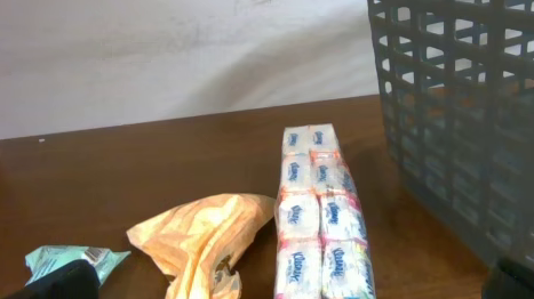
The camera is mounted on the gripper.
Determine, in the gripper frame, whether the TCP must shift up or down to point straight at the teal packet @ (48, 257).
You'd move down.

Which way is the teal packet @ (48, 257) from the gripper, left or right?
Left, I think.

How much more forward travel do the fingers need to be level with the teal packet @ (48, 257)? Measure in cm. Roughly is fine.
Approximately 16 cm.

